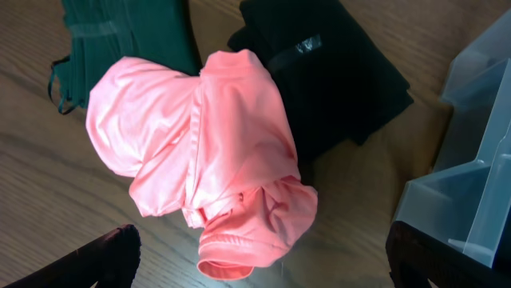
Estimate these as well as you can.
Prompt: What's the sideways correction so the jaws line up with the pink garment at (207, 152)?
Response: 4.3 cm to the left or so.

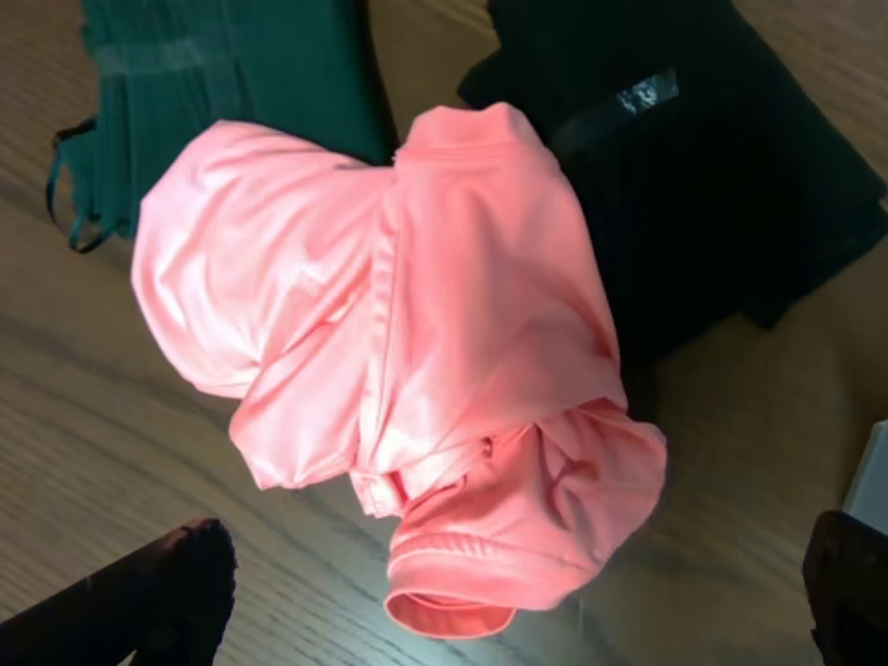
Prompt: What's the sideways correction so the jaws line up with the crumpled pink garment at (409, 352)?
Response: 3.5 cm to the left or so.

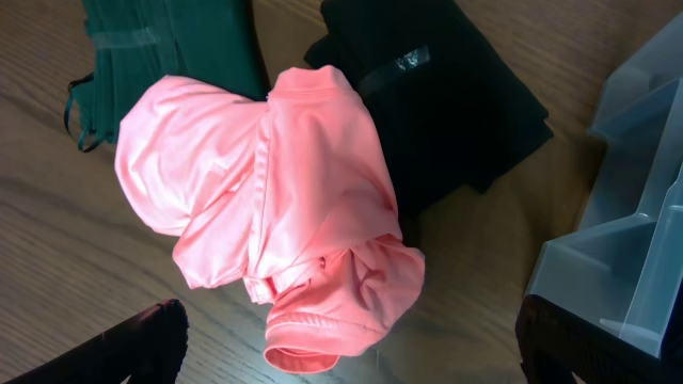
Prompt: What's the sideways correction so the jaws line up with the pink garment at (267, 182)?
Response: 4.9 cm to the left or so.

